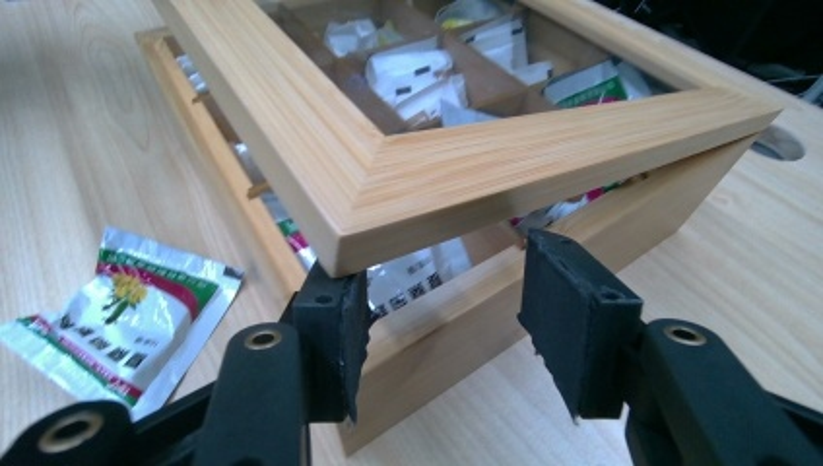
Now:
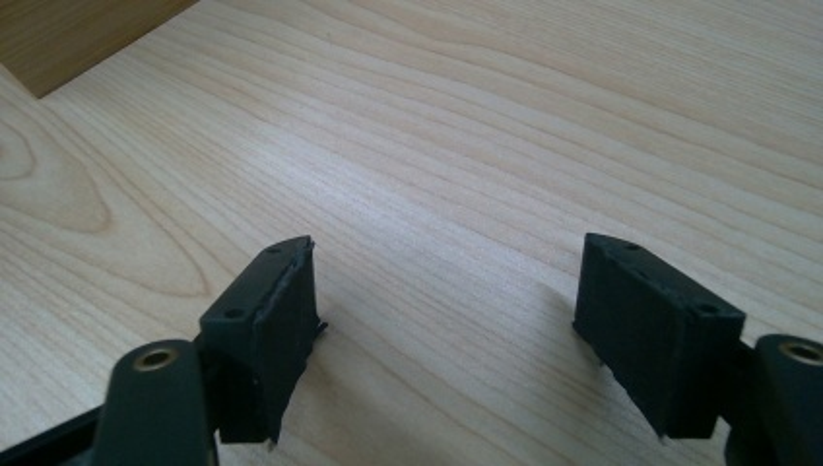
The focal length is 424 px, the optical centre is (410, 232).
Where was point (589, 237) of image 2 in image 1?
on the gripper
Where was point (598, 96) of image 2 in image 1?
out of view
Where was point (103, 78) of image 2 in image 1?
[399, 448]
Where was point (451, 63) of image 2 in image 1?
out of view
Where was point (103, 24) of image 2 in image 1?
[417, 403]
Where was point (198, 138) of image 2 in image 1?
out of view
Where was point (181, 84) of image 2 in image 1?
out of view
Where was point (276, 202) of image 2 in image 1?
out of view
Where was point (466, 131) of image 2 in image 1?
out of view
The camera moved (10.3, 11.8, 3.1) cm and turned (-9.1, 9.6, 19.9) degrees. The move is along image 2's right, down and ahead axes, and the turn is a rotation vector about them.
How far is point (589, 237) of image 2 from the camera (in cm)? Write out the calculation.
Match in image 1: it moves with the camera, so can't triangulate
Estimated depth ≈ 8.6 cm
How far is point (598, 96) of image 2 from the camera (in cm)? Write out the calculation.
Match in image 1: out of view, so can't triangulate
Estimated depth ≈ 14.7 cm
